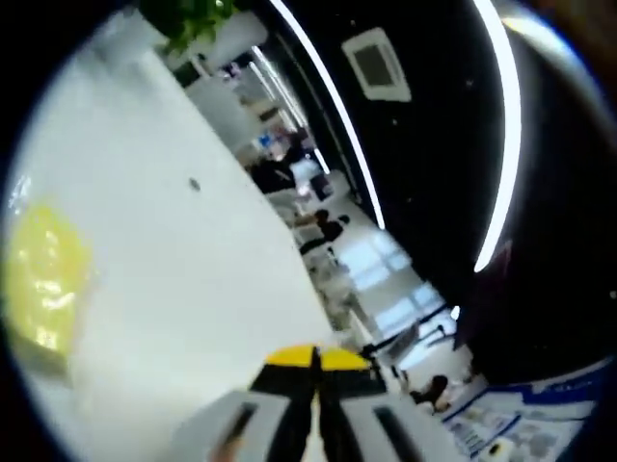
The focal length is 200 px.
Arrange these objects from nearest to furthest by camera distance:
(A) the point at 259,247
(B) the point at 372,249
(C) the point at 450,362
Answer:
1. (A) the point at 259,247
2. (C) the point at 450,362
3. (B) the point at 372,249

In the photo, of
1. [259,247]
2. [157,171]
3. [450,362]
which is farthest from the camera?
[450,362]

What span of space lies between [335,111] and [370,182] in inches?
77.68

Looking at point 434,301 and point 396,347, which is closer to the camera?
point 396,347

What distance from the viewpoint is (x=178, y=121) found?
0.373m

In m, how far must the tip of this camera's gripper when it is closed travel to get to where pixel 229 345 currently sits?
0.159

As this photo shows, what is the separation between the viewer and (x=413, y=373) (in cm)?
313.5

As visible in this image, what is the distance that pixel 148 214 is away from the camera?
188 millimetres

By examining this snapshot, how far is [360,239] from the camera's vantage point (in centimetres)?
539.3

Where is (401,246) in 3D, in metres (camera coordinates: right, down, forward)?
(2.196, -0.116, 4.917)

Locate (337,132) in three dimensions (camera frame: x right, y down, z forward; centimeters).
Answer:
(53.1, -298.4, 441.0)

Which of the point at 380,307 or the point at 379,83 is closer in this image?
the point at 379,83

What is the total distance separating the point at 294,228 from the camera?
9.577ft

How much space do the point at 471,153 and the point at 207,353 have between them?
2.668m

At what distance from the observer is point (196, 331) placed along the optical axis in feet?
0.592

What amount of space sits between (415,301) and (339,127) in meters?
4.516

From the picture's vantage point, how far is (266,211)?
87.5 cm

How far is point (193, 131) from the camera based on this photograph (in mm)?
455

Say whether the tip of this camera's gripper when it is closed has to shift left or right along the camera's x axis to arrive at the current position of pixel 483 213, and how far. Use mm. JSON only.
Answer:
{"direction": "right", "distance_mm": 2220}

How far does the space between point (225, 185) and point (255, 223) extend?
16.1 centimetres

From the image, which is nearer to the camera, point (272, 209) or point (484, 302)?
point (484, 302)

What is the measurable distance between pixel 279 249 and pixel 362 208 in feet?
18.391

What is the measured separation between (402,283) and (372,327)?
1.274 metres

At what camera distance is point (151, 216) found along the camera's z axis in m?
0.192

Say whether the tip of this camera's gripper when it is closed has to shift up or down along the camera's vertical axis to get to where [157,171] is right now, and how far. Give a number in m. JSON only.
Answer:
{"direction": "up", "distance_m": 0.180}

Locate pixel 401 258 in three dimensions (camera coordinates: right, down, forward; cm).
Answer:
(212.8, 17.8, 476.4)

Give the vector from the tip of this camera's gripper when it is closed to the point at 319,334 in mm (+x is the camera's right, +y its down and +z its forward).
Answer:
(12, 209, 471)
